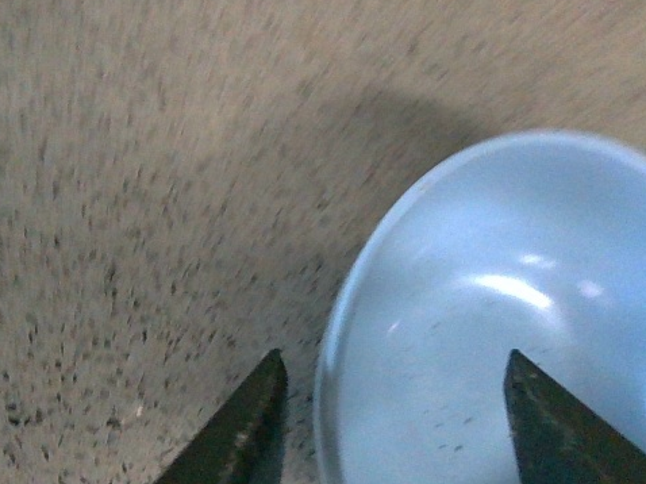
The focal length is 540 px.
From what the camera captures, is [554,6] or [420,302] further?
[554,6]

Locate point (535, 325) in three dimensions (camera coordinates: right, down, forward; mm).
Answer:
(68, 27, 169)

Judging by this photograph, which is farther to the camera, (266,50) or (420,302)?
(266,50)

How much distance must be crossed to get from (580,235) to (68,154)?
0.484 feet

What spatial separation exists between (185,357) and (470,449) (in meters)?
0.089

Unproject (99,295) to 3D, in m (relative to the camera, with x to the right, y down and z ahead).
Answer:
(-0.060, 0.014, 0.145)

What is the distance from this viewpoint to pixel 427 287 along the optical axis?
0.160 metres

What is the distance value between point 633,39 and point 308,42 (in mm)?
166

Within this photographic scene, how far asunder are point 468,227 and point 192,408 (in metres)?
0.090

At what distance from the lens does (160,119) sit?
165mm

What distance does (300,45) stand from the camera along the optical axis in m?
0.190

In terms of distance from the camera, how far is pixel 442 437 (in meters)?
0.158

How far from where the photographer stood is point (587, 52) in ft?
0.781

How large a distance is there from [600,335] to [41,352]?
6.36 inches

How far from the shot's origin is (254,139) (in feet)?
0.569

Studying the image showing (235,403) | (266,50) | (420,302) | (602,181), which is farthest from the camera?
(266,50)

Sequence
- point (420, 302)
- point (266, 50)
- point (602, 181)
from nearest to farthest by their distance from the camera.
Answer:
point (602, 181) → point (420, 302) → point (266, 50)

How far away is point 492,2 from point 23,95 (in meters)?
0.182

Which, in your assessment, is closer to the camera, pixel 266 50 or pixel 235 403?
pixel 235 403

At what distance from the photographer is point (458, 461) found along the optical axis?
6.20 inches

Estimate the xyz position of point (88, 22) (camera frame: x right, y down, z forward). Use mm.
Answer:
(-71, -67, 167)

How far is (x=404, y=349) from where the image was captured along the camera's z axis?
0.162m

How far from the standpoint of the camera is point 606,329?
0.165 metres
